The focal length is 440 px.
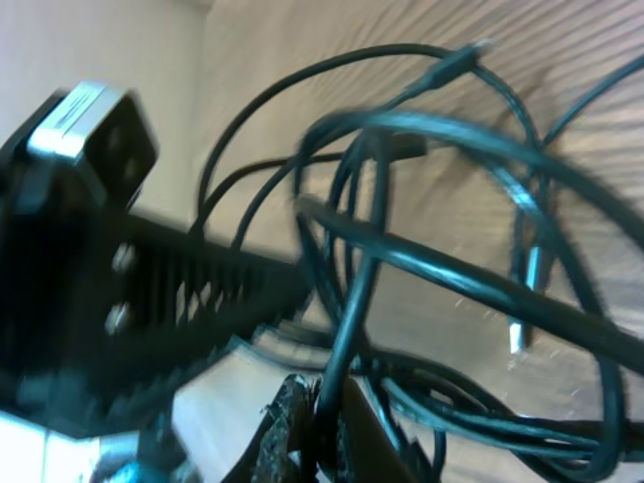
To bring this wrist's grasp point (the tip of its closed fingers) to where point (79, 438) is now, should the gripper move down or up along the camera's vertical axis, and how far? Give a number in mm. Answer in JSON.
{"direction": "down", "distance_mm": 29}

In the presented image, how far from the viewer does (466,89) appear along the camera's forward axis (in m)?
0.259

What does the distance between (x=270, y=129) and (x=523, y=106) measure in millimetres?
347

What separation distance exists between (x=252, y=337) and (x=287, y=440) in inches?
3.29

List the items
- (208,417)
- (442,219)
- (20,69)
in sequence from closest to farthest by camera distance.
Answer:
(442,219) → (208,417) → (20,69)

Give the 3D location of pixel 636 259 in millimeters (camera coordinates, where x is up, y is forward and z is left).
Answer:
(-7, 172, -128)

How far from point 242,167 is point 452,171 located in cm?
38.3

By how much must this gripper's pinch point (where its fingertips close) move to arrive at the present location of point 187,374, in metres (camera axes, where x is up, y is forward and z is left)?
(-0.010, 0.050, 0.047)

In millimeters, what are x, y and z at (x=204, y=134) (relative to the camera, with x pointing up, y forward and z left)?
(190, 776, 208)

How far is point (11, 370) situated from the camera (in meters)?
0.118

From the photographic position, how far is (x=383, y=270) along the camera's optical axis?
312 millimetres

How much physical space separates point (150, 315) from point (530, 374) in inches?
6.91

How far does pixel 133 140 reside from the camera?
0.639ft

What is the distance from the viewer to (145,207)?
2.724 feet

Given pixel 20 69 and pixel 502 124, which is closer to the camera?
pixel 502 124

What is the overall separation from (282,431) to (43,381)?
0.088 meters

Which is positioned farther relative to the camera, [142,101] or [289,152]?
[142,101]

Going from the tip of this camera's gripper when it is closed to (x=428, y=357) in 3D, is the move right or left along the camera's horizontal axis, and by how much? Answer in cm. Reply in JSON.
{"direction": "right", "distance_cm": 6.4}

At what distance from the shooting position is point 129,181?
0.198 meters

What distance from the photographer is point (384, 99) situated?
33.0 cm

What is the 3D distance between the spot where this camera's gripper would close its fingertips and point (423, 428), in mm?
201

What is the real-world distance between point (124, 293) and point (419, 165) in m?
0.207

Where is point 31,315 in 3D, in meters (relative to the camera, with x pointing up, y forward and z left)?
(-0.022, 0.130, 0.086)

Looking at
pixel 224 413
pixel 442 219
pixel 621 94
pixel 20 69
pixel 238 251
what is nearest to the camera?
pixel 238 251

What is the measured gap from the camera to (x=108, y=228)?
0.143 m

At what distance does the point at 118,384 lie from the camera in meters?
0.127

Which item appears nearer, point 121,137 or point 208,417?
point 121,137
